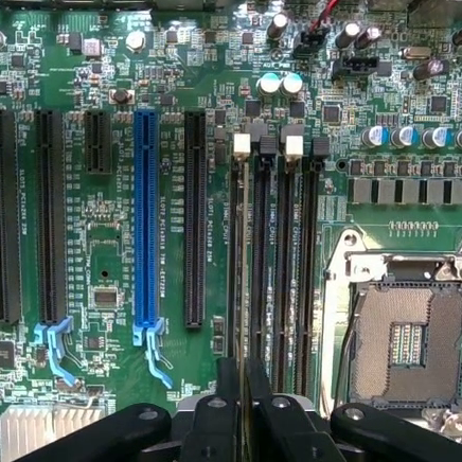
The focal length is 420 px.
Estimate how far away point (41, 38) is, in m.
0.17
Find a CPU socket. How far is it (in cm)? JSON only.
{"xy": [407, 347], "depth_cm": 18.7}
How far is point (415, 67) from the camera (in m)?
0.18
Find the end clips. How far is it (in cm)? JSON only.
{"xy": [240, 145], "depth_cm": 16.1}
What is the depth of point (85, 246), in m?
0.18
